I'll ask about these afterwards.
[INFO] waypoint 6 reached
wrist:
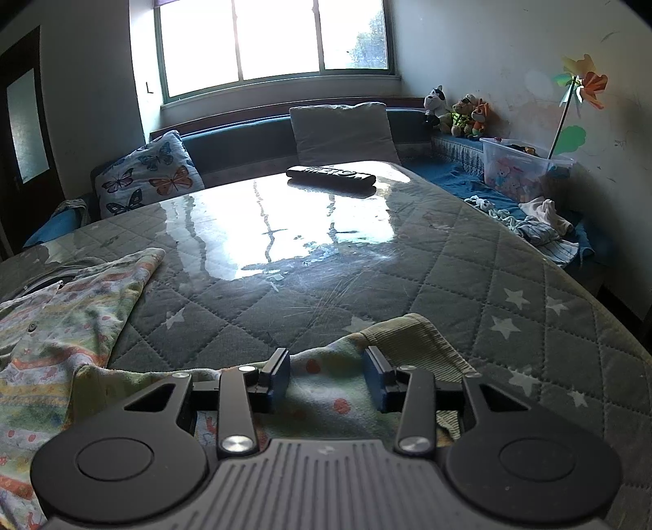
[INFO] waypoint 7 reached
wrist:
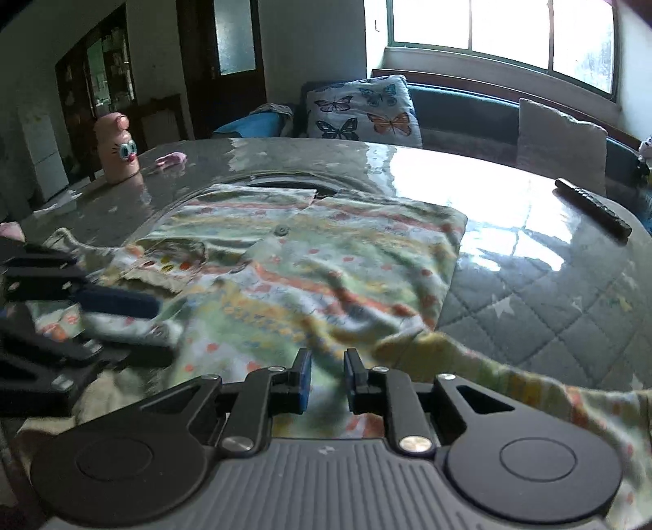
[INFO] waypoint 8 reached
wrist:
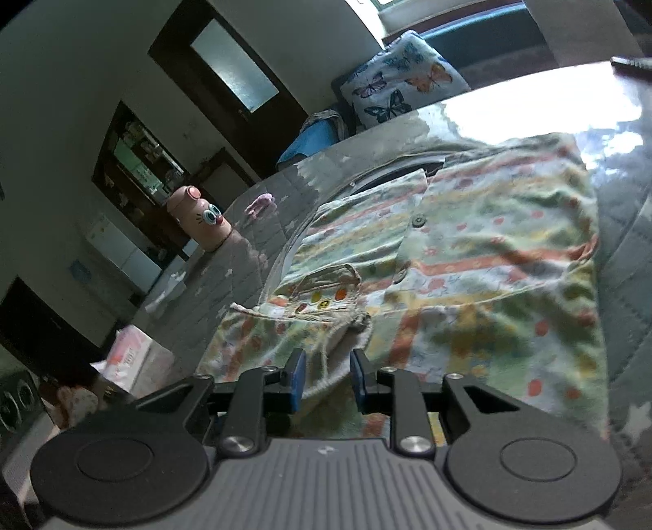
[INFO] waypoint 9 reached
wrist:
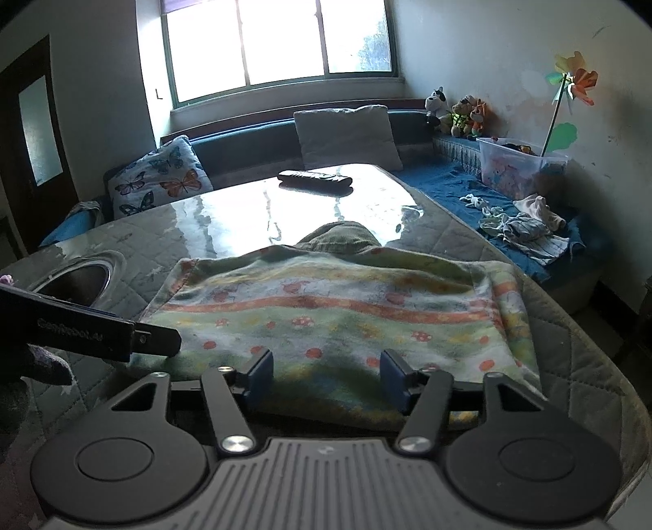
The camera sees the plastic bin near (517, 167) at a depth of 42.1 inches.
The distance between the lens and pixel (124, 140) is 62.4 inches.
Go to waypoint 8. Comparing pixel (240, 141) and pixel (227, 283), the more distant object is pixel (240, 141).
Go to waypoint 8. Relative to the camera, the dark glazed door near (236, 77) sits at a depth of 87.6 inches.
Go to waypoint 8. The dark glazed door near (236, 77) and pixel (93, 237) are 123.0 inches apart.
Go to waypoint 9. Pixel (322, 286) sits 8.9 inches from the camera.
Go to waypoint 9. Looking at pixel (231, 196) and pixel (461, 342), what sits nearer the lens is pixel (461, 342).
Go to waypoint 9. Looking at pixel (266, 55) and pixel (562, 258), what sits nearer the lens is pixel (562, 258).
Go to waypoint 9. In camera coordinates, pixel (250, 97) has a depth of 84.2 inches.
